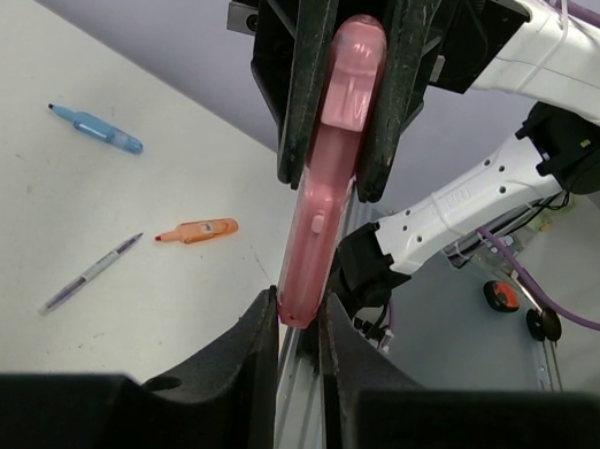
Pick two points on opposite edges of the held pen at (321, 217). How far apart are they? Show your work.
Actual size ≈ 8.2 cm
Endpoints: (297, 327), (366, 16)
Apparent size = √((366 - 297)² + (327 - 16)²) = 319 px
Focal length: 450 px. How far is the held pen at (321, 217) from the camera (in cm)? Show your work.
Distance = focal length · actual size / apparent size = 450 · 8.2 / 319 = 11.6 cm
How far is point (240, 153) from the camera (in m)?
0.719
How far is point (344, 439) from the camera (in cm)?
4.6
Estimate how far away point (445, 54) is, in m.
0.242
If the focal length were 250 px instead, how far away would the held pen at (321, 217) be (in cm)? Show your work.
Distance = focal length · actual size / apparent size = 250 · 8.2 / 319 = 6.4 cm
